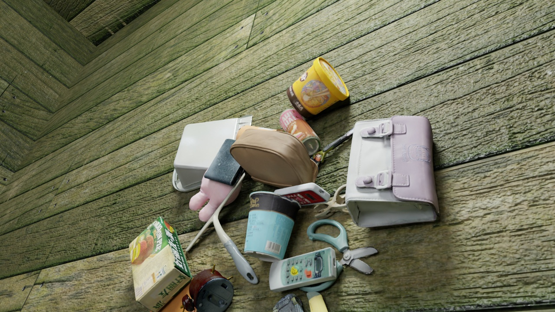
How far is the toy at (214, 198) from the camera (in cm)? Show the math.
Edge pixels: (222, 183), (200, 220)
Physical span: about 11.0 cm
Span in the image = sqrt((222 - 200)^2 + (220 - 183)^2) = 43 px
Focal length: about 400 px
Distance from the camera = focal length * physical span / span in the image = 400 * 11.0 / 43 = 102.3 cm
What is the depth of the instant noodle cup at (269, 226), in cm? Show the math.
Edge pixels: (277, 194), (255, 257)
Physical span: about 13.6 cm
Span in the image = sqrt((277 - 255)^2 + (257 - 194)^2) = 67 px
Distance from the camera = focal length * physical span / span in the image = 400 * 13.6 / 67 = 81.2 cm
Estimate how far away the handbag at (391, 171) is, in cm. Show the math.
Edge pixels: (392, 116), (391, 225)
Physical span: about 19.4 cm
Span in the image = sqrt((392 - 391)^2 + (225 - 116)^2) = 109 px
Distance from the camera = focal length * physical span / span in the image = 400 * 19.4 / 109 = 71.2 cm
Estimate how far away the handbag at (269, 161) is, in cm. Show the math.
Edge pixels: (231, 154), (315, 162)
Physical span: about 18.7 cm
Span in the image = sqrt((315 - 231)^2 + (162 - 154)^2) = 84 px
Distance from the camera = focal length * physical span / span in the image = 400 * 18.7 / 84 = 89.0 cm
